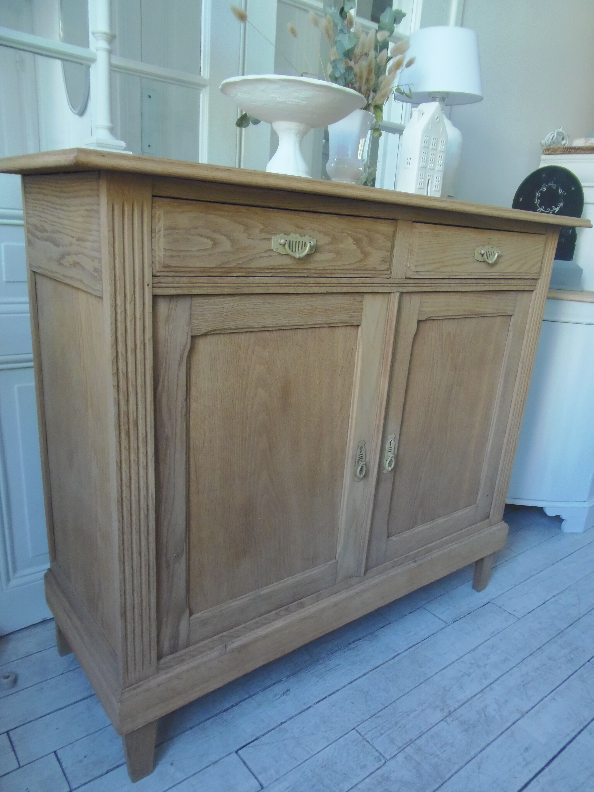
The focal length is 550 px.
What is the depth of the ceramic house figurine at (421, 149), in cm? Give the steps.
Opposite edges: (429, 102), (418, 194)
Physical size: about 19.1 cm
Size in the image = sqrt((429 - 418)^2 + (194 - 102)^2) = 93 px
Distance from the camera = focal length * physical size / size in the image = 550 * 19.1 / 93 = 113.0 cm
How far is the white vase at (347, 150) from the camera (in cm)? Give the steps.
Opposite edges: (356, 109), (341, 182)
Physical size: about 14.5 cm
Size in the image = sqrt((356 - 341)^2 + (182 - 109)^2) = 75 px
Distance from the camera = focal length * physical size / size in the image = 550 * 14.5 / 75 = 106.3 cm
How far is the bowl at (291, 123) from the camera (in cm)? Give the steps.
Opposite edges: (225, 94), (362, 95)
Physical size: about 23.2 cm
Size in the image = sqrt((362 - 225)^2 + (95 - 94)^2) = 137 px
Distance from the camera = focal length * physical size / size in the image = 550 * 23.2 / 137 = 93.1 cm
